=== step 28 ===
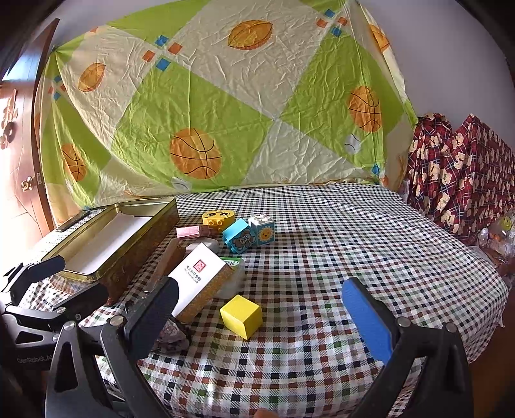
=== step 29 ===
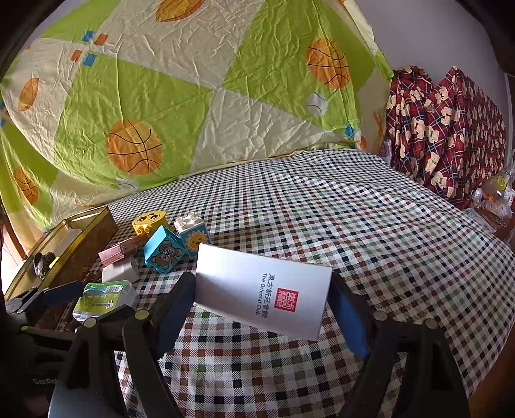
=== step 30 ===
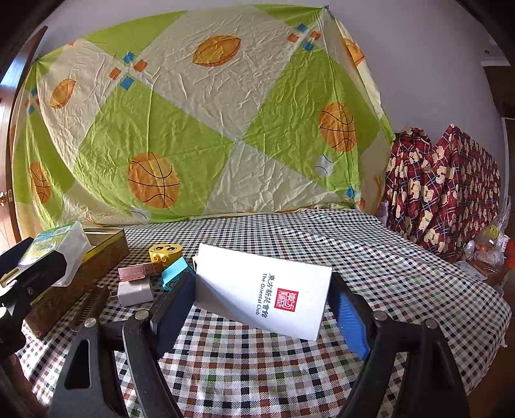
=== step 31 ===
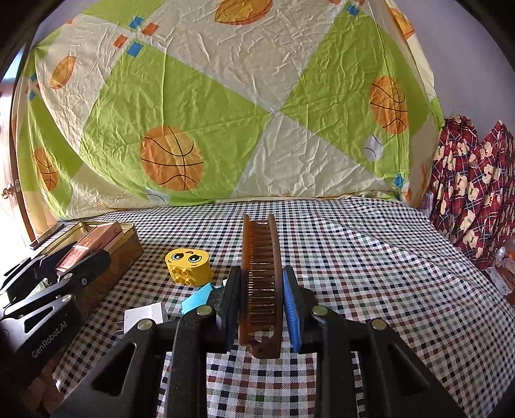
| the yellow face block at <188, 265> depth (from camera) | 0.22 m. |
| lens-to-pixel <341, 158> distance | 0.42 m. |
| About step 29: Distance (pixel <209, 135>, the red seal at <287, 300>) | 0.44 m. |
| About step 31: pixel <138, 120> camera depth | 0.35 m. |
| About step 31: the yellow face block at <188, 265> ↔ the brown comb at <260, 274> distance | 0.14 m. |
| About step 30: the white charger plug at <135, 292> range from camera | 0.20 m. |
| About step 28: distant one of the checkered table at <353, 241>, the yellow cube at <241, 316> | The checkered table. |
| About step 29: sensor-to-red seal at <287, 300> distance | 0.09 m. |
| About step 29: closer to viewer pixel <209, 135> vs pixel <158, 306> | Pixel <158, 306>. |
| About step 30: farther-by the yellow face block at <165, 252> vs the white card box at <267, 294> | 0.19 m. |
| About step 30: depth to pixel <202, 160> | 0.49 m. |
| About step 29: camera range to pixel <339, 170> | 0.39 m. |
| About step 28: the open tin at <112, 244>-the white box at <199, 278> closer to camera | The white box. |
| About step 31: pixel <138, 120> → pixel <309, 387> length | 0.54 m. |
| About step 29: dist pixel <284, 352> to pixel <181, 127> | 0.48 m. |
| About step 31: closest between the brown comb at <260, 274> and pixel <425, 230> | The brown comb at <260, 274>. |
